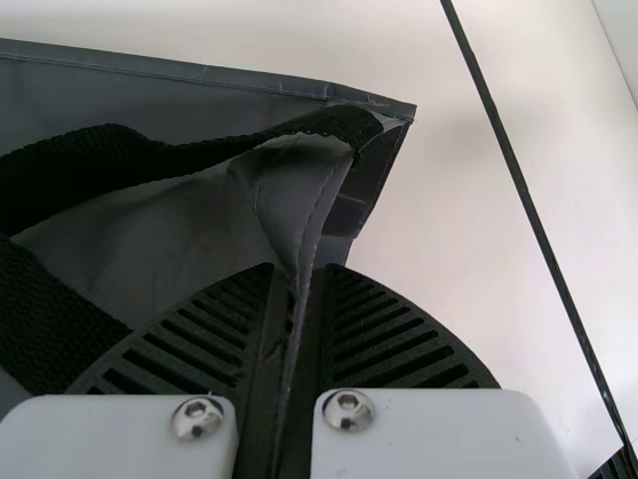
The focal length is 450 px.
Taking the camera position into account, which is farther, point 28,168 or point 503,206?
point 503,206

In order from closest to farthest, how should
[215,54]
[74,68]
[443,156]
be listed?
[74,68] → [215,54] → [443,156]

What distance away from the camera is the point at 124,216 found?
0.894 ft

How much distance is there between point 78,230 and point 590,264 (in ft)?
1.748

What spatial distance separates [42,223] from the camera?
0.258 meters

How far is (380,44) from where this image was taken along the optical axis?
0.452 m

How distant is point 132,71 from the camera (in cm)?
31.2

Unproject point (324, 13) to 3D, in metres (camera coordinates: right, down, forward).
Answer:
(0.005, -0.221, 0.431)

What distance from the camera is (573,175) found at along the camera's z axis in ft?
1.771

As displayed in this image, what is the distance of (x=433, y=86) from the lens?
0.472 metres

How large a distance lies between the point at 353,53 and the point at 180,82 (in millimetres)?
189

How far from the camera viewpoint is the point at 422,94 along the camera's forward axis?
0.462m

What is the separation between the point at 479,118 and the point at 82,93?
390mm

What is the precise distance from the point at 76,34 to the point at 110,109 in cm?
8.7

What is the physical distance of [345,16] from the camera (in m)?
0.441

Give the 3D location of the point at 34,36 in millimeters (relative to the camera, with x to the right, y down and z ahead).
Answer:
(-204, -146, 321)

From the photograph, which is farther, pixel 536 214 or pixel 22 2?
pixel 536 214

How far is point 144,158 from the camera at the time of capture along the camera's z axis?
267 millimetres

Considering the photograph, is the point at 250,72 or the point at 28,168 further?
the point at 250,72

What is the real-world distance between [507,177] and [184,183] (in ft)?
1.166

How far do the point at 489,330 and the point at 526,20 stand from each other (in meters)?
0.407

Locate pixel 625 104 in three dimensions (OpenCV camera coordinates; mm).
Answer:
(439, -193, 620)

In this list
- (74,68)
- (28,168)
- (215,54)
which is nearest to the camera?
(28,168)
